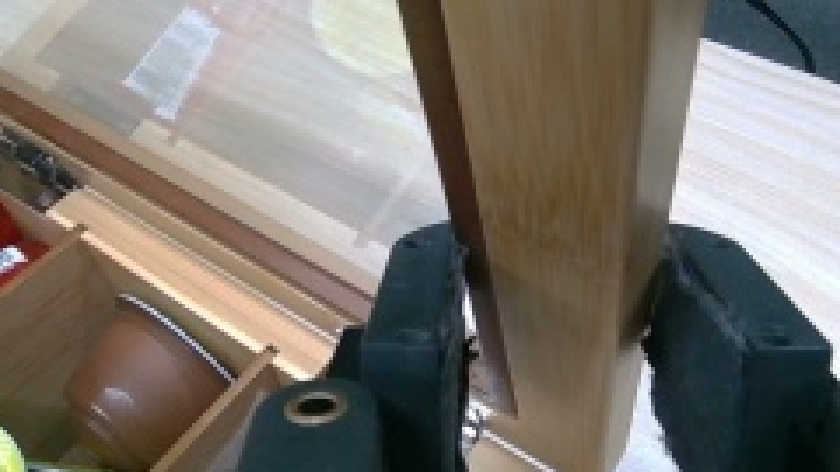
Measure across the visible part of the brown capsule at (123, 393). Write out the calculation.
Actual size ~ 4.0 cm
Endpoints: (77, 442), (183, 331)
Size in pixels = sqrt((183 - 77)**2 + (442 - 331)**2) = 153 px
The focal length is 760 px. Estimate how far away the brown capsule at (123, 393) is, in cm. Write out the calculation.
Depth = focal length * actual size / size in pixels = 760 * 4.0 / 153 = 19.9 cm
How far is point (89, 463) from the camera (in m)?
0.22
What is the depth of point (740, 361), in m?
0.07
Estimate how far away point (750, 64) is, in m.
0.36
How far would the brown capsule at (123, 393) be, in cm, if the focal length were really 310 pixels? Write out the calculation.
Depth = focal length * actual size / size in pixels = 310 * 4.0 / 153 = 8.1 cm
